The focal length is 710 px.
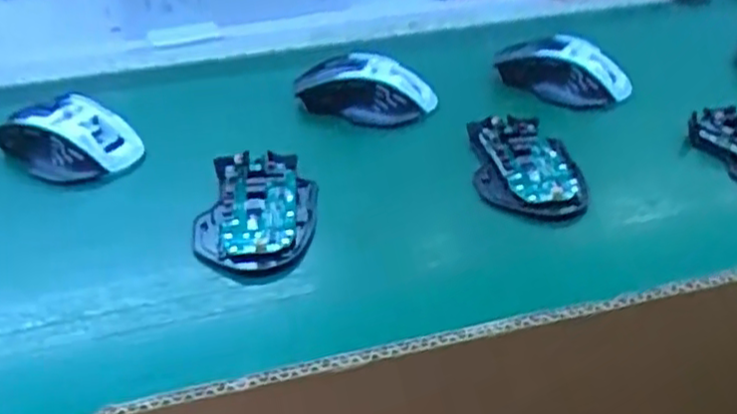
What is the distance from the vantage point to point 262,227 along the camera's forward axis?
429 millimetres

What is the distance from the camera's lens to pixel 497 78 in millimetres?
595

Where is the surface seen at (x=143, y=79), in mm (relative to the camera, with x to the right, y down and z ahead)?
(-227, -129, 712)

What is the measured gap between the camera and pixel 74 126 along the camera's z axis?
0.521m

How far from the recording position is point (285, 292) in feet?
1.332

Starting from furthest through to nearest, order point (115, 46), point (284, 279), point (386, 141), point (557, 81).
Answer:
point (115, 46), point (557, 81), point (386, 141), point (284, 279)

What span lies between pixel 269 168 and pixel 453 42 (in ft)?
0.874

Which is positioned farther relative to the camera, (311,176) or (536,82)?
(536,82)

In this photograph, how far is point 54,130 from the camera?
52.4 cm

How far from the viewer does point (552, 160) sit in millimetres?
481

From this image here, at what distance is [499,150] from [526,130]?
0.030 meters

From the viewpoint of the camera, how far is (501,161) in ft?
1.582

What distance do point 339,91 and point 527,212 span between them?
0.189 meters

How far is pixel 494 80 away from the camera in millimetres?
593

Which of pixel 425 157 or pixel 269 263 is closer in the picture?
pixel 269 263

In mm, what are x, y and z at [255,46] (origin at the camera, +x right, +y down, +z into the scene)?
(-117, -167, 732)

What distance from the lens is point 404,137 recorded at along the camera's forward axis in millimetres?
530

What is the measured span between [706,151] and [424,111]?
8.05 inches

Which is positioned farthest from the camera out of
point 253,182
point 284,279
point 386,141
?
point 386,141

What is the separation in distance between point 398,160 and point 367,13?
27.1cm

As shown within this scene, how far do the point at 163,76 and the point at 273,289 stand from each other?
14.34 inches

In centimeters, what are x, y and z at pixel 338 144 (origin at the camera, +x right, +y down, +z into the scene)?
(-2.2, -4.5, 51.4)

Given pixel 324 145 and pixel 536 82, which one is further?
pixel 536 82
